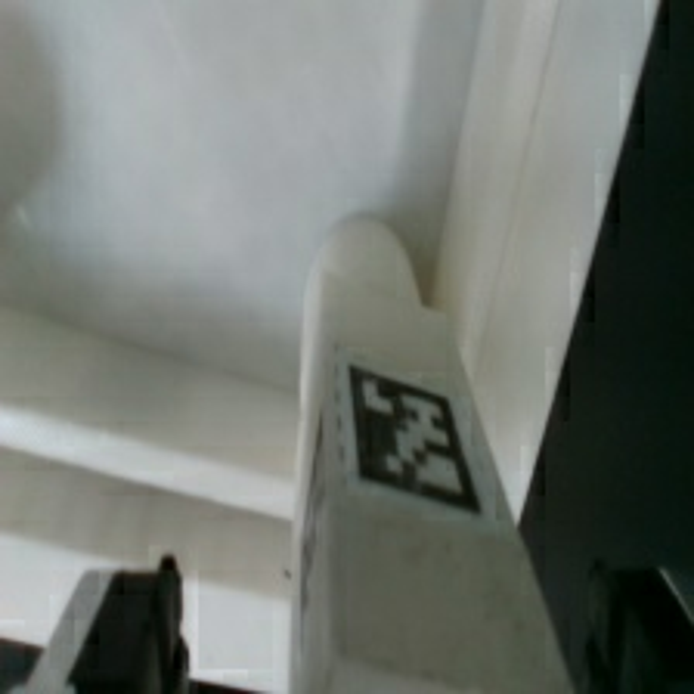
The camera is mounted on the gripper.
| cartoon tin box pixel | Not in this picture. |
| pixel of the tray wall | (528, 187) |
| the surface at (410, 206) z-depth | 0.13 meters. |
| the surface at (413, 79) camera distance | 0.12 meters. |
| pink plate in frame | 0. |
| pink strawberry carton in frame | 0. |
